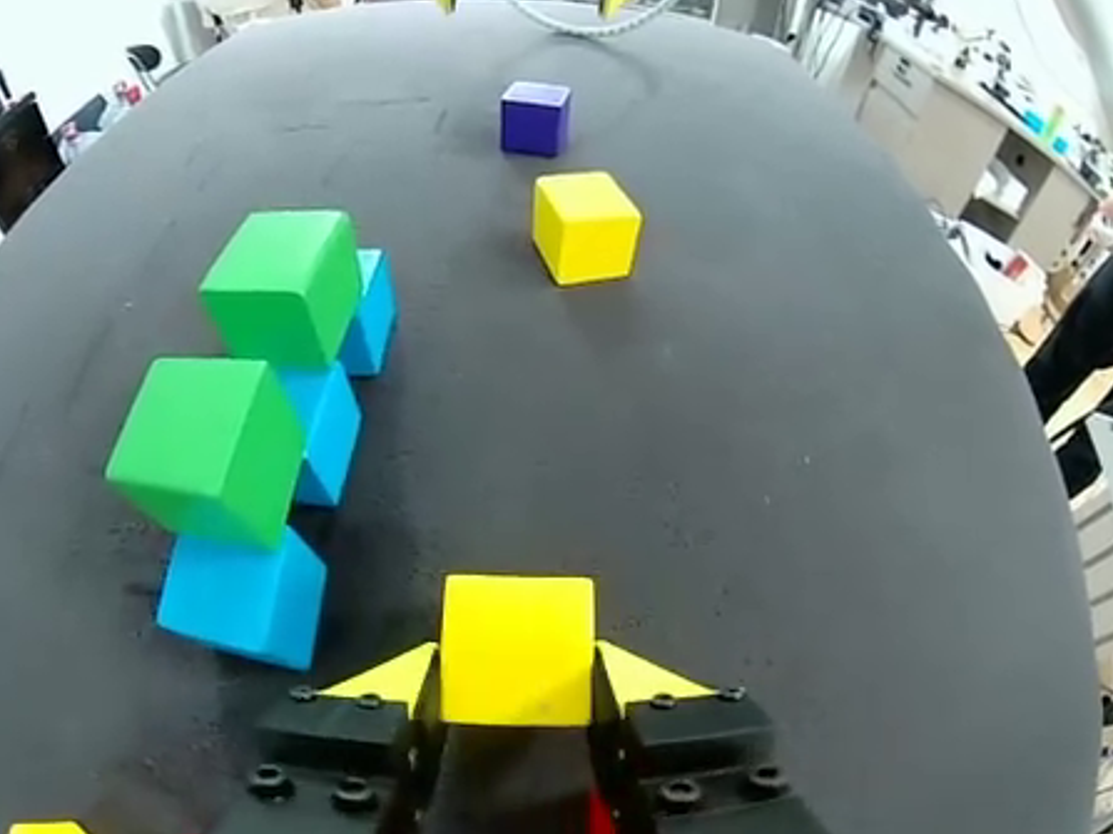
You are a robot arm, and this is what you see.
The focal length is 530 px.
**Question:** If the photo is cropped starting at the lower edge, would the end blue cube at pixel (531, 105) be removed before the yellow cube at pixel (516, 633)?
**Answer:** no

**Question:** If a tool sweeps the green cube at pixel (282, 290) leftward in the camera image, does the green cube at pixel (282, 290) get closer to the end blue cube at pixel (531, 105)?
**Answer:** no

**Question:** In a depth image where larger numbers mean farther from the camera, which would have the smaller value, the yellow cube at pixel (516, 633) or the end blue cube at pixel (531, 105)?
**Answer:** the yellow cube

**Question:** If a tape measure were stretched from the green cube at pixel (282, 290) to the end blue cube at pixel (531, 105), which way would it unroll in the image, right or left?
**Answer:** right

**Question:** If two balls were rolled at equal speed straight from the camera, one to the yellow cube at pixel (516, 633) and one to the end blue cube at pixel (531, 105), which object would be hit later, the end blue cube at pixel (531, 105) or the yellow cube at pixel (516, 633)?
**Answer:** the end blue cube

